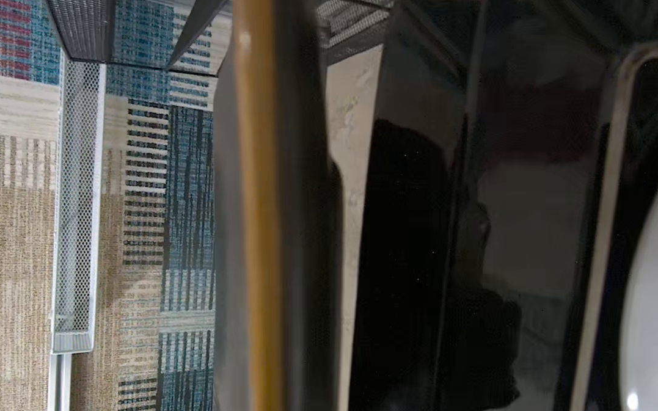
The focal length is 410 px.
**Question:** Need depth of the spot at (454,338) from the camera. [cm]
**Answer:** ~14.1 cm

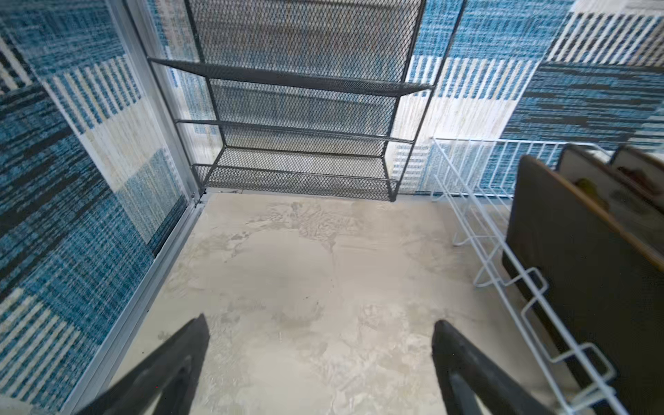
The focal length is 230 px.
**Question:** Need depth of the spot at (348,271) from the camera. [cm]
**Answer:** ~36.3 cm

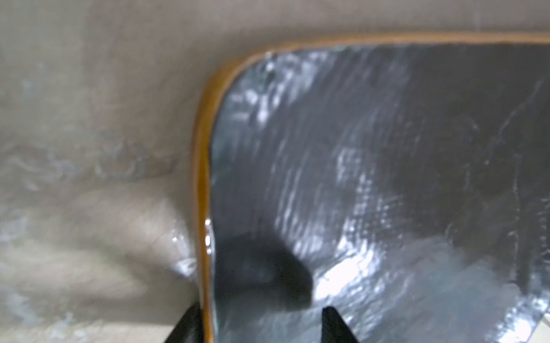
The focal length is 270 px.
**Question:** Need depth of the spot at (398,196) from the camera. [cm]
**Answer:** ~9.1 cm

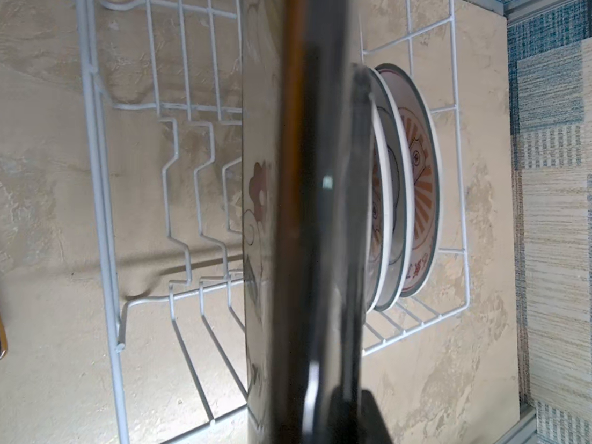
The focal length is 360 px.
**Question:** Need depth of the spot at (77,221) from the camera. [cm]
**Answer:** ~29.9 cm

